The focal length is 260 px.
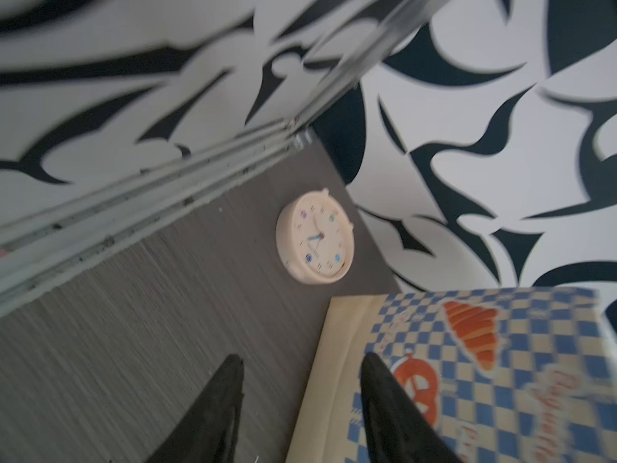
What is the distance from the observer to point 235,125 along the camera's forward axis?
368 mm

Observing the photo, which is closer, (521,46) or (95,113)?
(95,113)

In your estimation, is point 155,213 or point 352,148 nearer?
point 155,213

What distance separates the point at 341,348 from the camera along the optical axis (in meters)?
0.317

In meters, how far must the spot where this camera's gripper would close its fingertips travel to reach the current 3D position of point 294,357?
0.262

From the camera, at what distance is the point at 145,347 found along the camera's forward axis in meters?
0.234

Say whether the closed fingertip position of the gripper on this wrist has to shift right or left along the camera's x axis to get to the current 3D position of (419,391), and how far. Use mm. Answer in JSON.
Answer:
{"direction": "right", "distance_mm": 97}

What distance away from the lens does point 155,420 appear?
0.745 ft

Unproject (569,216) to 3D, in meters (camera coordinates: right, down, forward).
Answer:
(0.370, -0.020, 0.379)

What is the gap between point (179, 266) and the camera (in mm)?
268

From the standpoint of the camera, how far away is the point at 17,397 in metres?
0.179

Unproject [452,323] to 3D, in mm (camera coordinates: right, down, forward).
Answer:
(131, 78, 244)

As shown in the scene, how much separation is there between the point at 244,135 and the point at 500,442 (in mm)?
446

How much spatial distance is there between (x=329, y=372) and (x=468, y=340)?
0.503 ft

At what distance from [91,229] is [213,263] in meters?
0.123

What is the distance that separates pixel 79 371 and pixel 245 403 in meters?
0.154

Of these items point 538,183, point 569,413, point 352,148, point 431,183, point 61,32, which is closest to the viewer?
point 61,32

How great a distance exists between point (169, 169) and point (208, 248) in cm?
12.8

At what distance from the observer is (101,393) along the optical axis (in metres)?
0.208

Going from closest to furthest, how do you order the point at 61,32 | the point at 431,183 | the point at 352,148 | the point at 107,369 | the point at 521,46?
the point at 61,32 < the point at 107,369 < the point at 521,46 < the point at 431,183 < the point at 352,148

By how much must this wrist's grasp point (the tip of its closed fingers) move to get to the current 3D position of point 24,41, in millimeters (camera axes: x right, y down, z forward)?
(-122, -126, 11)

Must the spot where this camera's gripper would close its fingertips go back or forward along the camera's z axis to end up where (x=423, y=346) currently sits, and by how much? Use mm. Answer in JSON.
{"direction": "forward", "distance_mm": 152}

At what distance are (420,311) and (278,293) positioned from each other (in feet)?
0.555

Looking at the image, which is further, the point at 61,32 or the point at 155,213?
the point at 155,213

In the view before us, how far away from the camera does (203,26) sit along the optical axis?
6.36 inches

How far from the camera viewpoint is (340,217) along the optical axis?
0.416 metres

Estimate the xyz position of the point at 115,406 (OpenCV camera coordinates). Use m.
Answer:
(-0.159, 0.134, 0.212)
